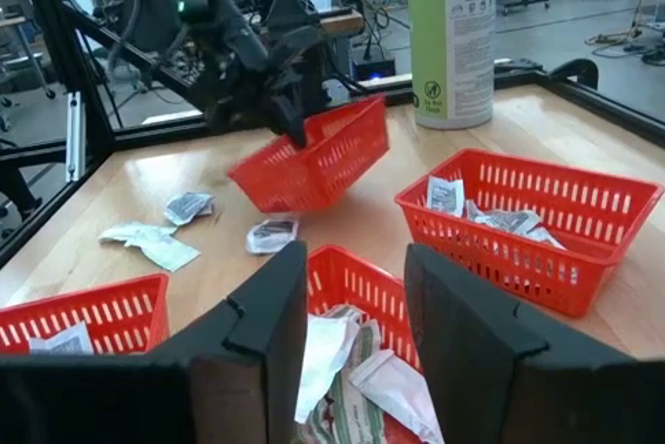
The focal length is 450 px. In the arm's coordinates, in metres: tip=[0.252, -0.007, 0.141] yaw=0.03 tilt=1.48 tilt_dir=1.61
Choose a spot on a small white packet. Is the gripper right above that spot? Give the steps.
Small white packet: pixel (444, 190)
Going straight down, the gripper lands: below the picture
Error right in the picture ≈ 0.079 m
Error up in the picture ≈ 0.235 m
Picture right, in the arm's axes = (cos(yaw), sin(yaw)) = (cos(0.03), sin(0.03)) = (1.000, 0.030)
Picture up, in the arm's axes = (-sin(yaw), cos(yaw)) = (-0.030, 1.000)
Move = error right · picture right + error up · picture up = 0.079 · (1.000, 0.030) + 0.235 · (-0.030, 1.000) = (0.072, 0.237) m
Target = tip + move = (0.252, -0.007) + (0.072, 0.237) = (0.324, 0.230) m
Length of the move = √(0.072² + 0.237²) = 0.248 m
Lined up (within 0.02 m)? 0.248 ≥ 0.02, so no
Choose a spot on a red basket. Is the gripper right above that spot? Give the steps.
Red basket: pixel (291, 180)
Going straight down, the gripper lands: below the picture
Error right in the picture ≈ -0.048 m
Error up in the picture ≈ 0.295 m
Picture right, in the arm's axes = (cos(yaw), sin(yaw)) = (cos(0.03), sin(0.03)) = (1.000, 0.030)
Picture up, in the arm's axes = (-sin(yaw), cos(yaw)) = (-0.030, 1.000)
Move = error right · picture right + error up · picture up = -0.048 · (1.000, 0.030) + 0.295 · (-0.030, 1.000) = (-0.057, 0.294) m
Target = tip + move = (0.252, -0.007) + (-0.057, 0.294) = (0.195, 0.287) m
Length of the move = √((-0.057)² + 0.294²) = 0.299 m
Lined up (within 0.02 m)? 0.299 ≥ 0.02, so no
